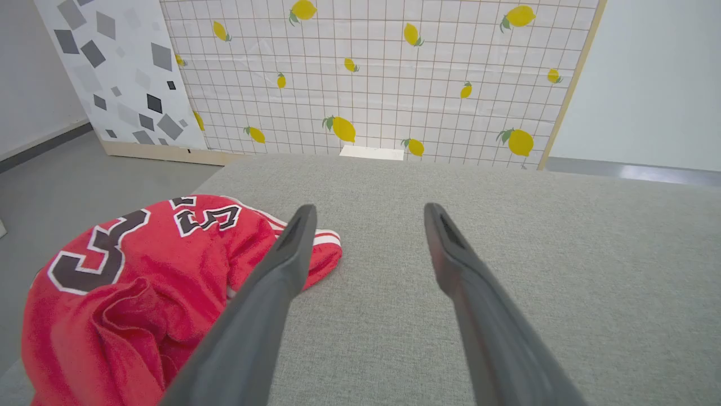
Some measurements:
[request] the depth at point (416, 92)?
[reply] around 0.846 m
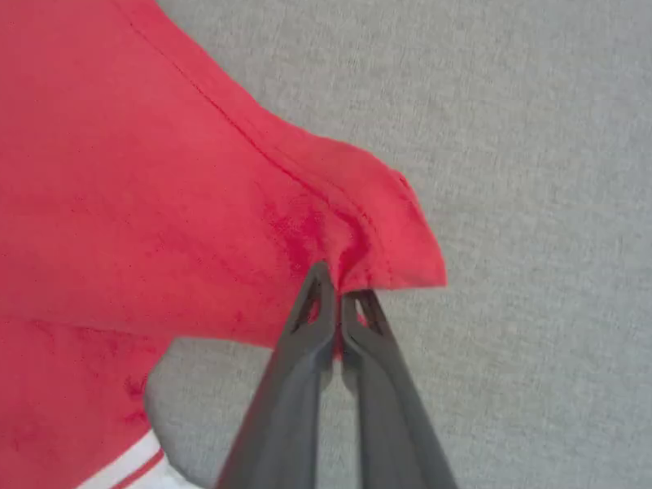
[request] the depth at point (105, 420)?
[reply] around 0.170 m
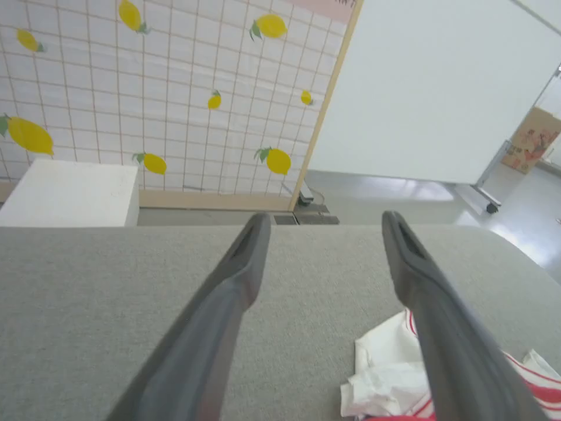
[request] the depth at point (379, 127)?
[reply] around 1.116 m
